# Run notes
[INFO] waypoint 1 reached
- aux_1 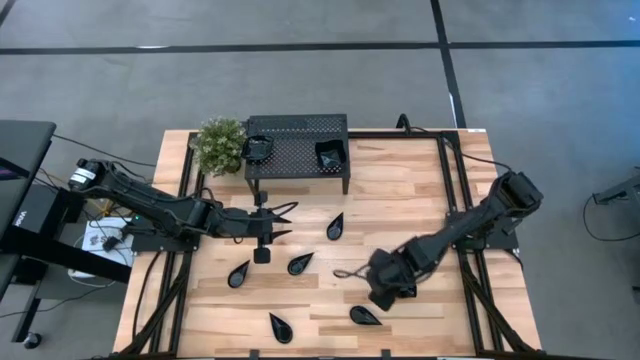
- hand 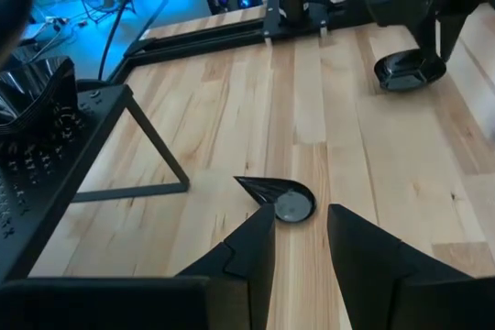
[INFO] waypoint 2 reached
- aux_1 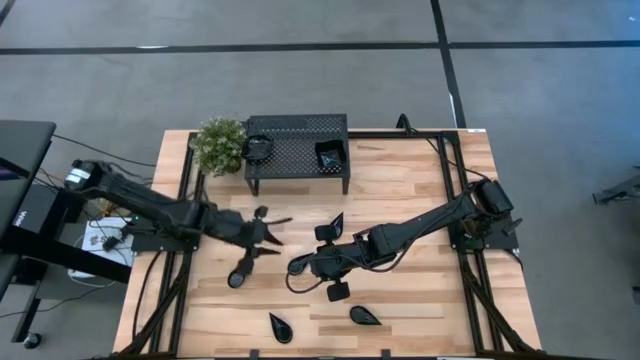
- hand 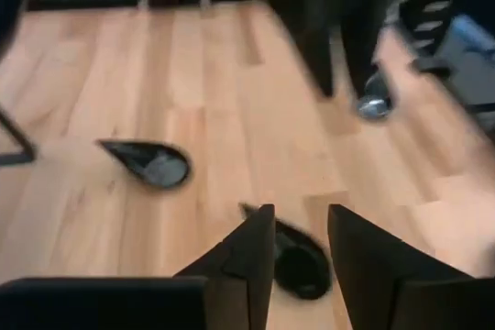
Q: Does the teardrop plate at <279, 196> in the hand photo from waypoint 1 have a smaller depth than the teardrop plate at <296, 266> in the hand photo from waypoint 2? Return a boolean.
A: False
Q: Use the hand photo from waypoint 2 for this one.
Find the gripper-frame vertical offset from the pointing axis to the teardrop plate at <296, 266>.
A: Down: 100 mm.
